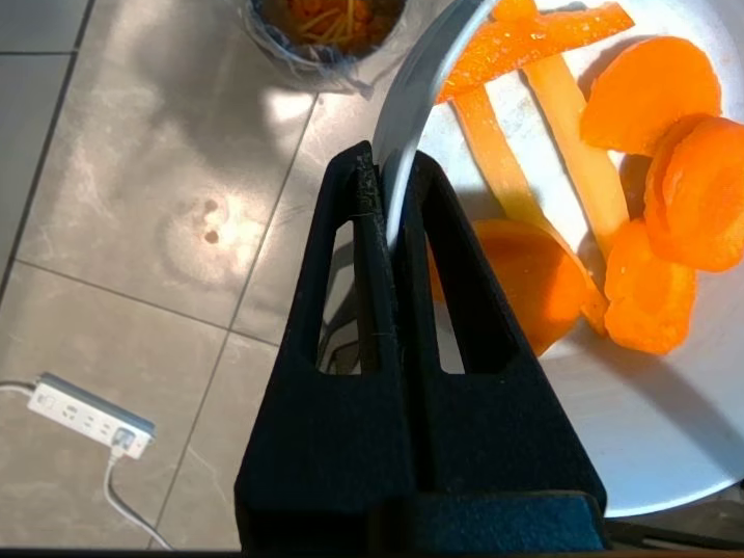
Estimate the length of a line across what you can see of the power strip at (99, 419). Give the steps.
Actual size ≈ 21.0 cm
Opposite edges: (34, 389), (148, 443)
Apparent size = sqrt((148 - 34)^2 + (443 - 389)^2) = 126 px
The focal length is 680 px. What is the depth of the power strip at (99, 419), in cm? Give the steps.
Depth = focal length * actual size / apparent size = 680 * 21.0 / 126 = 113.3 cm
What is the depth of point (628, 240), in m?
0.15
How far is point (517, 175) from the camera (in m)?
0.15
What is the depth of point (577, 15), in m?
0.14
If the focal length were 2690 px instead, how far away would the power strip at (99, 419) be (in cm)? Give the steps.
Depth = focal length * actual size / apparent size = 2690 * 21.0 / 126 = 448.3 cm
